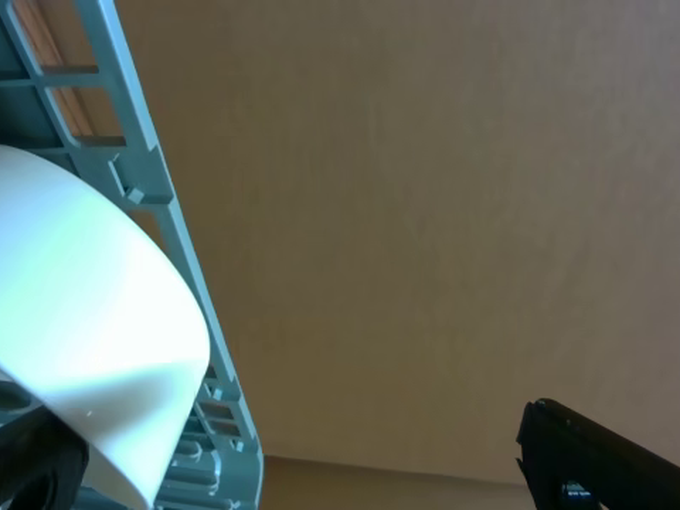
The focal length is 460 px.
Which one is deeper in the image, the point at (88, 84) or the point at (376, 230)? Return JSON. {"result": "point at (376, 230)"}
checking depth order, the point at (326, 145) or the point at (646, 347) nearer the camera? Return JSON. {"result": "point at (326, 145)"}
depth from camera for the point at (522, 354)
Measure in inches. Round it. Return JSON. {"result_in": 17}
